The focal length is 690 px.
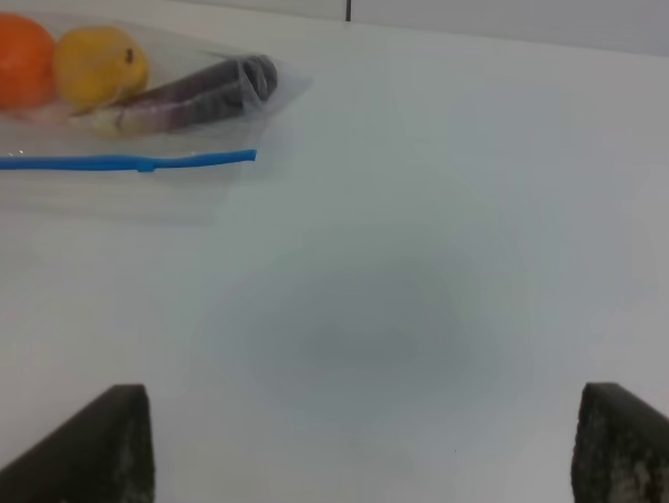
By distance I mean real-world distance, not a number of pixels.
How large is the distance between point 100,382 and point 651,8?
0.579 m

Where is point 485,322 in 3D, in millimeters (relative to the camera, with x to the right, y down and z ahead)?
(101, 47, 461)

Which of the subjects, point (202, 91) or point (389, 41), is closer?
point (202, 91)

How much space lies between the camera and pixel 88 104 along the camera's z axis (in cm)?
55.6

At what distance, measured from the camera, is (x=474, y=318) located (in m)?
0.463

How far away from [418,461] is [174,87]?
1.124ft

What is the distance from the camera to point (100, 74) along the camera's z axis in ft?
1.780

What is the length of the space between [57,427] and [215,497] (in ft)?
0.347

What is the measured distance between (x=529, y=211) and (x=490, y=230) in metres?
0.039

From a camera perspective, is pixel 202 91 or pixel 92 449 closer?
pixel 92 449

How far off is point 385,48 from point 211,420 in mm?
415

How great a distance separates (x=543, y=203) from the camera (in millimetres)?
537

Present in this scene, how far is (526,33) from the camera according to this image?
0.686m

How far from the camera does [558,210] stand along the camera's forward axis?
20.96 inches

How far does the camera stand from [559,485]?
38.8 cm

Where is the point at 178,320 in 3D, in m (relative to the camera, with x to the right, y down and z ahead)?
(-0.103, 0.045, 0.459)

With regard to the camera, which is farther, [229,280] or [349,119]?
[349,119]

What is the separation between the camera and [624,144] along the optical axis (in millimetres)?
585

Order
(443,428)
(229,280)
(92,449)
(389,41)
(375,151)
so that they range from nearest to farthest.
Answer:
(92,449)
(443,428)
(229,280)
(375,151)
(389,41)

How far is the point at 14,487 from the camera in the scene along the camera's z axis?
3.37 inches

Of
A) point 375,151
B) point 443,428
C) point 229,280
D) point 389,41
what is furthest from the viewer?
point 389,41

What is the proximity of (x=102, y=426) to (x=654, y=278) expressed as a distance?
1.538 feet

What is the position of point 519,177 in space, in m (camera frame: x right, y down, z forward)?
(0.149, -0.060, 0.557)
